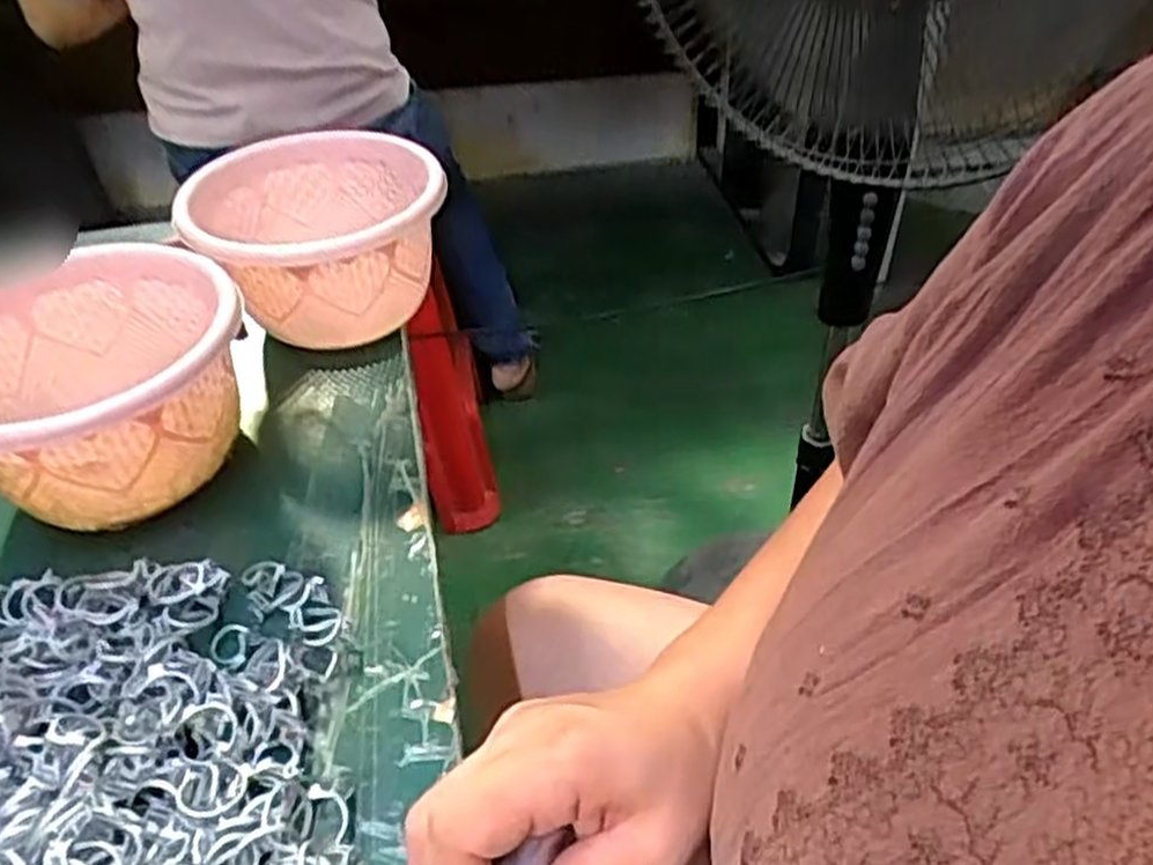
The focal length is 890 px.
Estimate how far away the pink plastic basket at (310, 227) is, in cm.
53.7
